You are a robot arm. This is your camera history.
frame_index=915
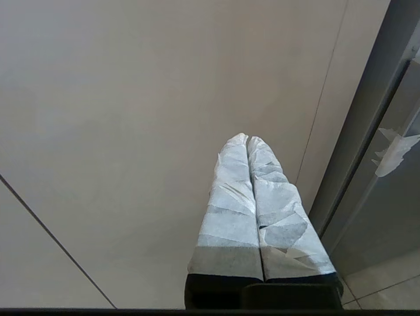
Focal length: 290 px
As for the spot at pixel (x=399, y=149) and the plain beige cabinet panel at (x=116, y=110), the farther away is the spot at pixel (x=399, y=149).
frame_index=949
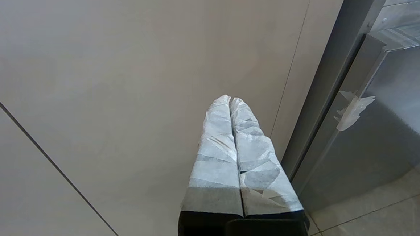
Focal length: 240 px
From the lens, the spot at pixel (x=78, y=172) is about 17 in away.
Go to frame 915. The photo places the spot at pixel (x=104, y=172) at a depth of 15 in.
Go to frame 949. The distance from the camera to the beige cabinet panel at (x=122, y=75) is 13 in.
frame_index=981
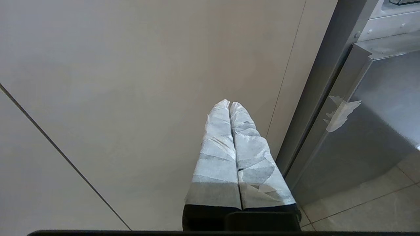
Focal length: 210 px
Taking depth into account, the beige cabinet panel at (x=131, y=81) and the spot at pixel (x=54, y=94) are 4 in apart.
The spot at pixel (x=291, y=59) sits 16 in from the camera.
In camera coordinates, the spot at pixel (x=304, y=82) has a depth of 19 in.
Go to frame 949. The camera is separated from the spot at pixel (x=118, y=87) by 13 in.
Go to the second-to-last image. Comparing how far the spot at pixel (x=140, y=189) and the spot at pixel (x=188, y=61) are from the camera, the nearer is the spot at pixel (x=188, y=61).
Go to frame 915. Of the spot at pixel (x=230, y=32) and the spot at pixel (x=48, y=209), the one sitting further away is the spot at pixel (x=48, y=209).
